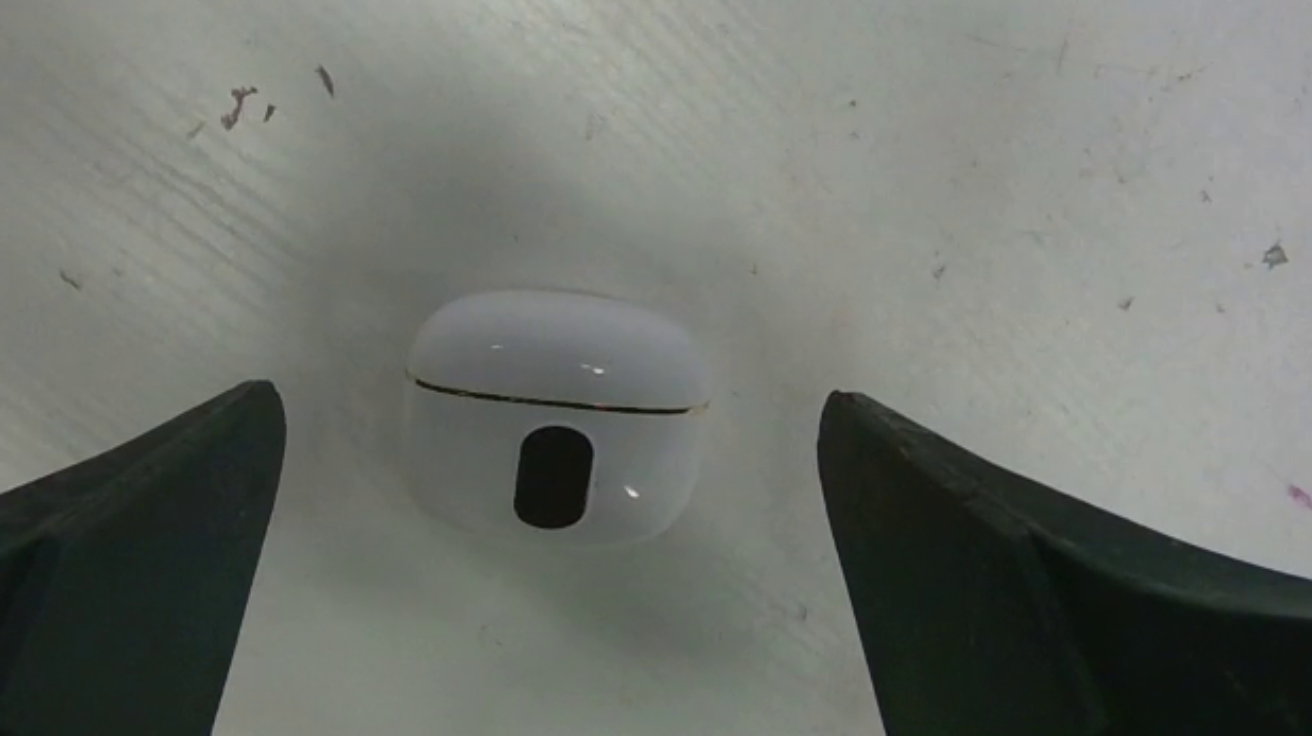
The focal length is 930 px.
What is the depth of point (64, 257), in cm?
16.5
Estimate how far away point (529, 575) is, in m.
0.186
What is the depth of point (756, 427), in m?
0.182
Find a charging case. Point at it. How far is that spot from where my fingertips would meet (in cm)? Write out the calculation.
Where the fingertips would meet: at (543, 396), depth ≈ 14.9 cm
Charging case: at (559, 380), depth ≈ 15.7 cm
Ahead = object depth - fingertip depth = 15.7 - 14.9 = 0.8 cm
Right of the fingertips ≈ 0.3 cm
Down from the fingertips ≈ -0.2 cm
Straight-line distance = √(ahead² + right² + down²) = √(0.8² + 0.3² + (-0.2)²) = 0.9 cm
